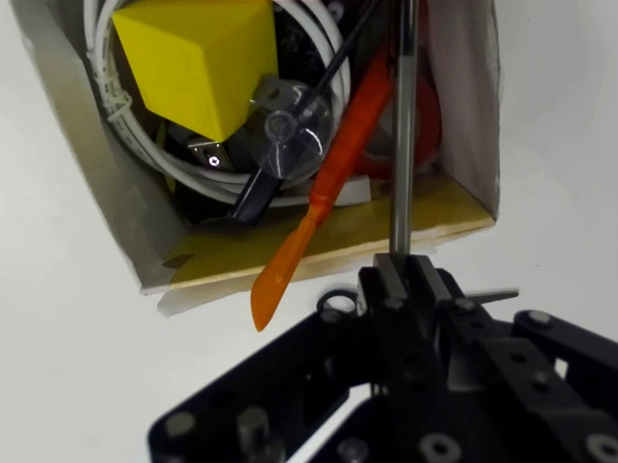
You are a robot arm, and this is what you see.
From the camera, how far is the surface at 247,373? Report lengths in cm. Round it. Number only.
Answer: 10
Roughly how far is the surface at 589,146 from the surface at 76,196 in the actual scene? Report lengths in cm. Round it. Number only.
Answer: 35
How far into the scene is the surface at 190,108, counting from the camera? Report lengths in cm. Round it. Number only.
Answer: 20
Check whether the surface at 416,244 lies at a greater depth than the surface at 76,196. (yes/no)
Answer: no
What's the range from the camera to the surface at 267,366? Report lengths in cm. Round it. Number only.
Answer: 10
